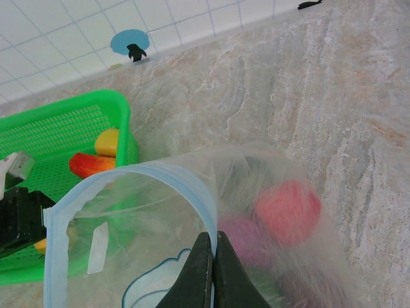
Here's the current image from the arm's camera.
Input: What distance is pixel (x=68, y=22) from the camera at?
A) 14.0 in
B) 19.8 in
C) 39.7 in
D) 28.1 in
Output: B
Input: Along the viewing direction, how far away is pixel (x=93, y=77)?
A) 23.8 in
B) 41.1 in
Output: A
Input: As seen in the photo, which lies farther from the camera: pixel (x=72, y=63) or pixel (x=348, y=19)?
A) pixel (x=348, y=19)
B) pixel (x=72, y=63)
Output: B
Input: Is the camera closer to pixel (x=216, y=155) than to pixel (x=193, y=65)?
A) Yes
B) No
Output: A
